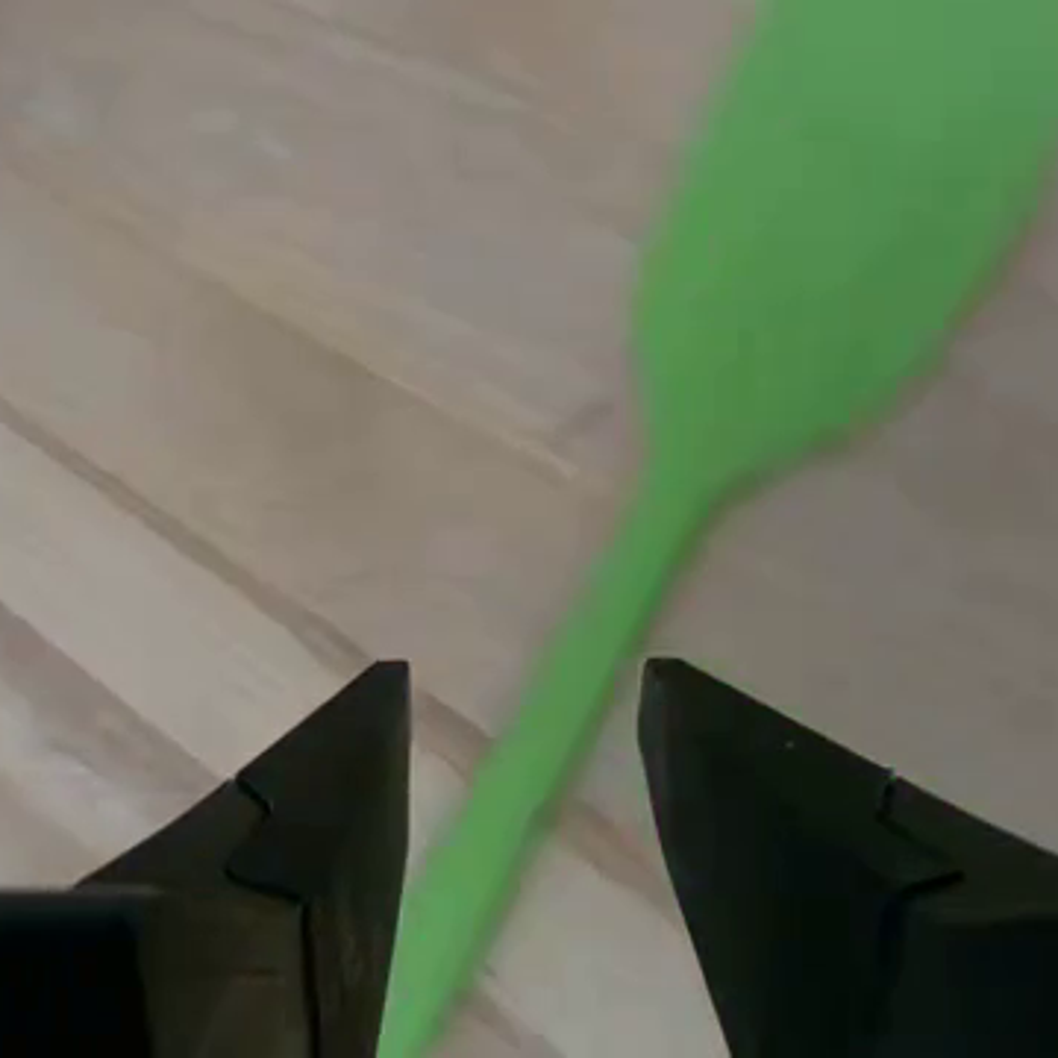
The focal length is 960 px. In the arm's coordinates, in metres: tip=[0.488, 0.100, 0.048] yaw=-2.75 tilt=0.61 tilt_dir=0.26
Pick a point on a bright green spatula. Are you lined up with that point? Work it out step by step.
Bright green spatula: pixel (891, 104)
Where the gripper would land if lowered vertically: (656, 599)
Gap right in the picture ≈ 0.023 m
Gap up in the picture ≈ 0.066 m
Picture right, in the arm's axes = (cos(yaw), sin(yaw)) = (cos(-2.75), sin(-2.75)) = (-0.924, -0.382)
Picture up, in the arm's axes = (-sin(yaw), cos(yaw)) = (0.382, -0.924)
Move = gap right × picture right + gap up × picture up = 0.023 × (-0.924, -0.382) + 0.066 × (0.382, -0.924) = (0.004, -0.070) m
Goal = tip + move = (0.488, 0.100) + (0.004, -0.070) = (0.492, 0.030) m
Length of the move = √(0.004² + (-0.070)²) = 0.070 m
Lined up (within 0.02 m)? 0.070 ≥ 0.02, so no
